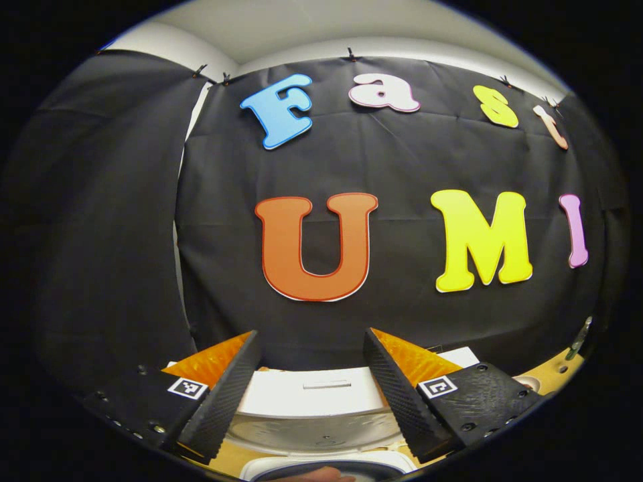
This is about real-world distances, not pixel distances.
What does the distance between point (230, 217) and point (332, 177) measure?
0.935 ft

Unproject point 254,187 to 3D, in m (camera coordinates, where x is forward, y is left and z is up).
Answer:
(0.539, 0.181, 0.163)

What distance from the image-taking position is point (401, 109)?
531mm

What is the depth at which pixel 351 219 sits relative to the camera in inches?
18.07

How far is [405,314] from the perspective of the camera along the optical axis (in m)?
0.413

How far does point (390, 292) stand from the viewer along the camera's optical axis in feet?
1.387

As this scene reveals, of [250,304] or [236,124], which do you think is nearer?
[250,304]

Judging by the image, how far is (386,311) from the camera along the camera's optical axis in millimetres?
418

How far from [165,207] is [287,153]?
0.394m

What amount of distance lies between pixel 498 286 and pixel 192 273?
32.16 inches

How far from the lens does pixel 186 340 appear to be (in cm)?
48.3

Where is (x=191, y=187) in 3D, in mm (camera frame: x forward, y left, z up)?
(550, 398, 187)

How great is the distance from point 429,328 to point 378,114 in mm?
693

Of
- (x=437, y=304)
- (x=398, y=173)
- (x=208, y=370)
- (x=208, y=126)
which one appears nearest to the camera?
(x=208, y=370)

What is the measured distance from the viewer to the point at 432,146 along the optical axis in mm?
501

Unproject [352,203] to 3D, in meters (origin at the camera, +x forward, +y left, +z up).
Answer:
(0.469, -0.070, 0.096)

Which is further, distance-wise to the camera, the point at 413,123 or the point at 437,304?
the point at 413,123

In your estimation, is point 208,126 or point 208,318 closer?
point 208,318

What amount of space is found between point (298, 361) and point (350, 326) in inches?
6.39

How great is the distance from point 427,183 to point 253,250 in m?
0.462

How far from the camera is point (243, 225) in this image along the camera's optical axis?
19.62 inches

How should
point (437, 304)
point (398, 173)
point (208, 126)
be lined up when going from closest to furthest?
point (437, 304) < point (398, 173) < point (208, 126)

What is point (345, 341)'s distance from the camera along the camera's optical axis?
0.417 m
